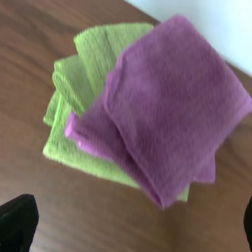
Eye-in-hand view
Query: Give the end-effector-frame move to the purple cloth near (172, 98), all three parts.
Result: 0.030 m to the right, then 0.007 m up, then 0.116 m forward
